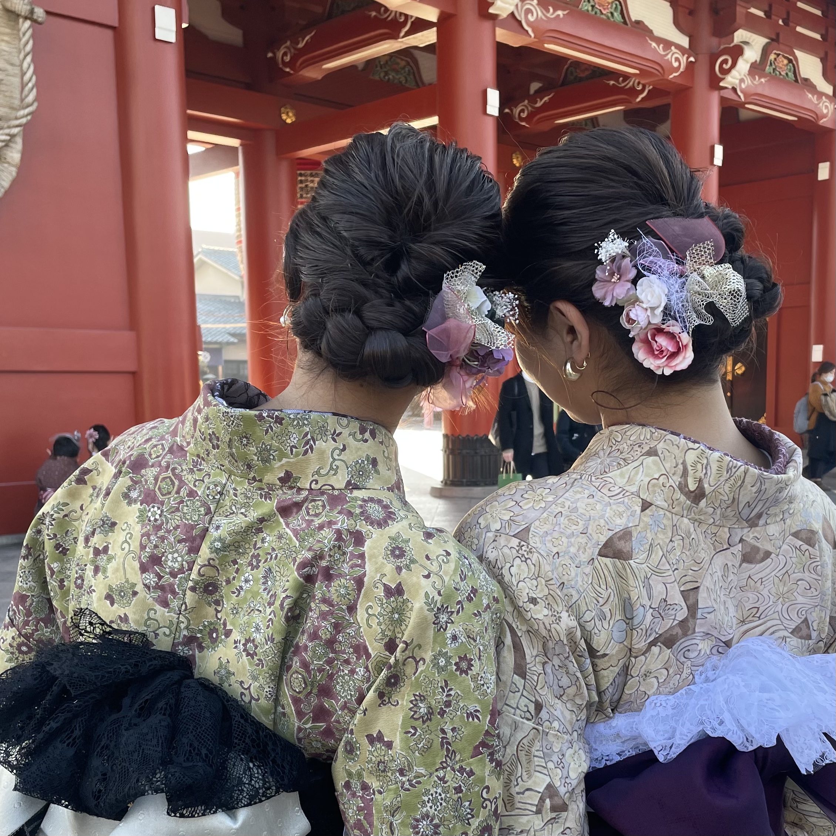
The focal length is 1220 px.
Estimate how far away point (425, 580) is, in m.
0.997
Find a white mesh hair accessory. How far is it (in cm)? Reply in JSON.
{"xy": [711, 289], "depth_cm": 113.3}
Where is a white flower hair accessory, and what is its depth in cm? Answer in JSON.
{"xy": [669, 288], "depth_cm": 111.9}
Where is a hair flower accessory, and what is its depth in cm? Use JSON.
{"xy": [464, 340], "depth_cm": 111.0}
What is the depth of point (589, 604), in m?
1.065
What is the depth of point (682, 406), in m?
1.140
